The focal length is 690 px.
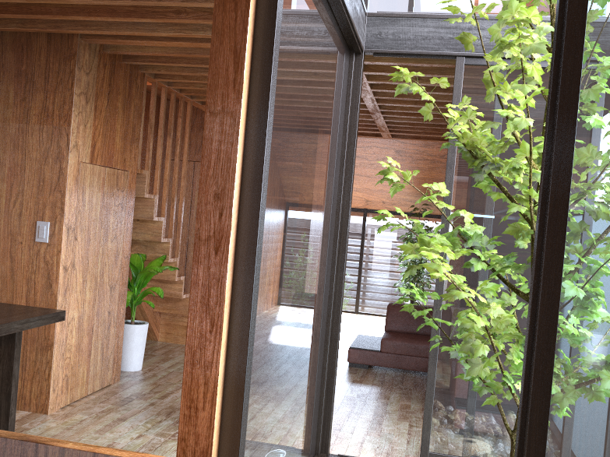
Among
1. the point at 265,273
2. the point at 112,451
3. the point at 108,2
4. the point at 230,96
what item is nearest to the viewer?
the point at 112,451

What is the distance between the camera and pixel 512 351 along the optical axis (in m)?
2.57

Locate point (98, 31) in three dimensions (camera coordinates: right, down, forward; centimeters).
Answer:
(-118, -113, 394)

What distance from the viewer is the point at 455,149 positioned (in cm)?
376

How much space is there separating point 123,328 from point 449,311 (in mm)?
2543

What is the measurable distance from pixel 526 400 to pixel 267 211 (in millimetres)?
975

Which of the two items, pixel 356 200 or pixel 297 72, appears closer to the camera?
pixel 297 72

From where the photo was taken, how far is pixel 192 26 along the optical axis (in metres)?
3.84

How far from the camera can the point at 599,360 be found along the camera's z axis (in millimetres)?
1685

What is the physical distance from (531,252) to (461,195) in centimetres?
108

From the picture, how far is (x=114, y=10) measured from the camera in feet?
11.9

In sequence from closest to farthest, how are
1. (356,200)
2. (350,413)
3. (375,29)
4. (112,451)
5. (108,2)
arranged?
(112,451) < (108,2) < (375,29) < (350,413) < (356,200)

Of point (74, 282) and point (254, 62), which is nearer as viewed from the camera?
point (254, 62)

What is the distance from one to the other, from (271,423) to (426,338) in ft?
13.3

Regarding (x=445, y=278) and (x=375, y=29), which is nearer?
(x=445, y=278)

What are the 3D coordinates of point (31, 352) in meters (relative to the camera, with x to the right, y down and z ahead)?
(-1.67, 0.76, 4.19)

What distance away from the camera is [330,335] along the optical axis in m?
3.87

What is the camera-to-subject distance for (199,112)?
24.6 ft

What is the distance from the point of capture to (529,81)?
9.16 ft

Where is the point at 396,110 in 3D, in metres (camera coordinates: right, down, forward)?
(0.77, -0.98, 5.80)

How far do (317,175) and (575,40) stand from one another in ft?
5.19

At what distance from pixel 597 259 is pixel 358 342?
16.7 ft

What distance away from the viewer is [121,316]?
506 centimetres
